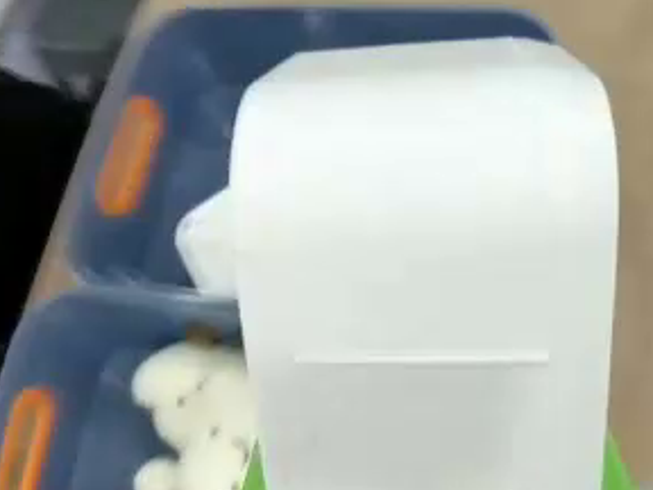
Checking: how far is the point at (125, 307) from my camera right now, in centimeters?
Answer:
Looks like 46.3 centimeters.
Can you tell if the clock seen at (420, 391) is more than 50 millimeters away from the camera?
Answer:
Yes.
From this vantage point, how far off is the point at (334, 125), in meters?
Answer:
Estimated at 0.097 meters.
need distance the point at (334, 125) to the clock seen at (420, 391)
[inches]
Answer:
Approximately 1.4 inches.
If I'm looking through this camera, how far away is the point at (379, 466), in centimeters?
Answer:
Close to 10.7 centimeters.
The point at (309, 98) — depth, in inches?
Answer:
It's 3.9 inches away.
